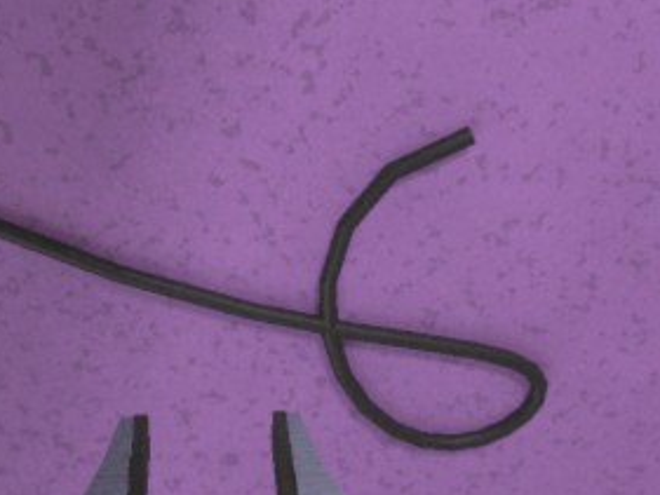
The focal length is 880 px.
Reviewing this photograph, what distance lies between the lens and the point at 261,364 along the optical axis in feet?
0.884

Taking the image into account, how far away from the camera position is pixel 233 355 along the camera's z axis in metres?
0.267

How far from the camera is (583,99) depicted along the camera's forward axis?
248 millimetres

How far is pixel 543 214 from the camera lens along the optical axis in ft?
0.857

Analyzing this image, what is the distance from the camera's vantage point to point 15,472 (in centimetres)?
27.4

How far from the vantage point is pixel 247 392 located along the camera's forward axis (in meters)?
0.273

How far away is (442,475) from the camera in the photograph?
0.299 m

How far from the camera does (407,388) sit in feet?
0.923
